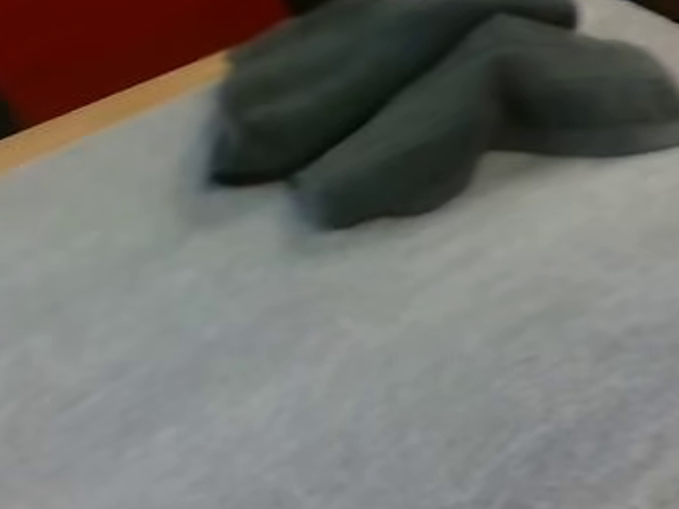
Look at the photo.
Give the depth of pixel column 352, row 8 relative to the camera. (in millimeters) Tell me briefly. Pixel column 352, row 8 is at a depth of 694 millimeters.
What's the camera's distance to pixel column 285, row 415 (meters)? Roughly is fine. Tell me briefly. Pixel column 285, row 415 appears at a camera distance of 0.51 meters.
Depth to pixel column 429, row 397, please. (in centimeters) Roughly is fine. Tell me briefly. Along the camera's viewing axis, pixel column 429, row 397 is 51 centimeters out.
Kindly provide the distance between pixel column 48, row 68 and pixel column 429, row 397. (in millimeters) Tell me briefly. Going straight from pixel column 48, row 68 to pixel column 429, row 397 covers 681 millimeters.
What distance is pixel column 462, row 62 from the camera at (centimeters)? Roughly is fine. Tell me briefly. Relative to the camera, pixel column 462, row 62 sits at a depth of 68 centimeters.
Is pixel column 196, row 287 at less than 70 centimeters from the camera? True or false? True.
